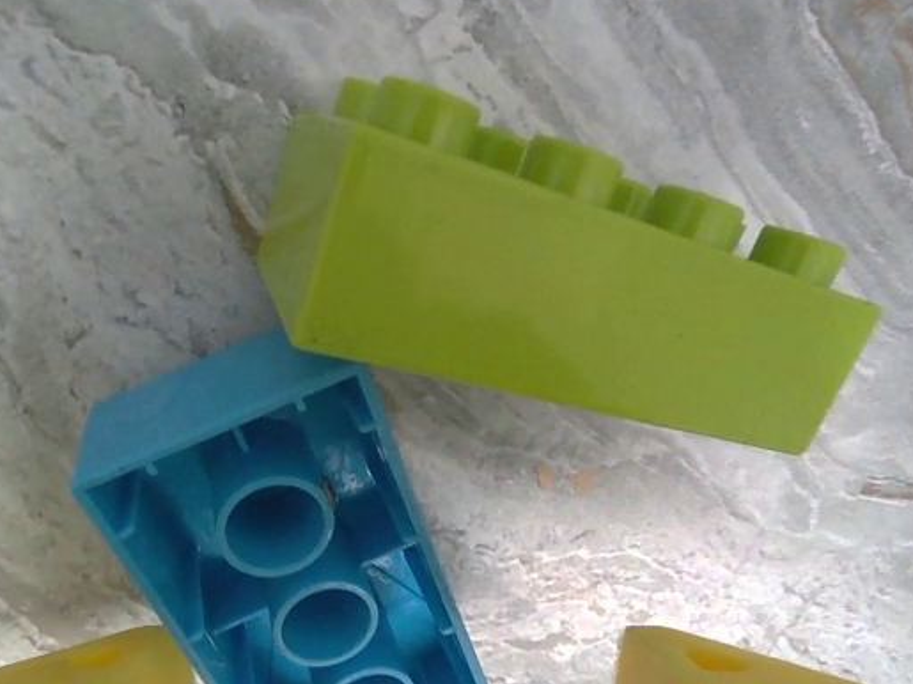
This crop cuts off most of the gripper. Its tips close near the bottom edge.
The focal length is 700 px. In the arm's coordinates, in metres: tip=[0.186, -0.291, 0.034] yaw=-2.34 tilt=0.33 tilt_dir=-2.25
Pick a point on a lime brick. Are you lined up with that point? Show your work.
Lime brick: at (438, 243)
Spot straight below the gripper: (403, 664)
Gap right in the image ≈ 0.000 m
Gap up in the image ≈ 0.058 m
Image right, in the arm's axes = (cos(yaw), sin(yaw)) = (cos(-2.34), sin(-2.34)) = (-0.696, -0.718)
Image up, in the arm's axes = (-sin(yaw), cos(yaw)) = (0.718, -0.696)
Move = gap right × image right + gap up × image up = 0.000 × (-0.696, -0.718) + 0.058 × (0.718, -0.696) = (0.042, -0.040) m
Goal = tip + move = (0.186, -0.291) + (0.042, -0.040) = (0.228, -0.331) m
Distance to move = √(0.042² + (-0.040)²) = 0.058 m
Lined up (within 0.02 m)? 0.058 ≥ 0.02, so no
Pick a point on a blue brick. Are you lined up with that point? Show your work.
Blue brick: at (240, 477)
Spot straight below the gripper: (403, 664)
Gap right in the image ≈ -0.018 m
Gap up in the image ≈ 0.033 m
Image right, in the arm's axes = (cos(yaw), sin(yaw)) = (cos(-2.34), sin(-2.34)) = (-0.696, -0.718)
Image up, in the arm's axes = (-sin(yaw), cos(yaw)) = (0.718, -0.696)
Move = gap right × image right + gap up × image up = -0.018 × (-0.696, -0.718) + 0.033 × (0.718, -0.696) = (0.036, -0.010) m
Goal = tip + move = (0.186, -0.291) + (0.036, -0.010) = (0.222, -0.301) m
Distance to move = √(0.036² + (-0.010)²) = 0.037 m
Lined up (within 0.02 m)? 0.037 ≥ 0.02, so no
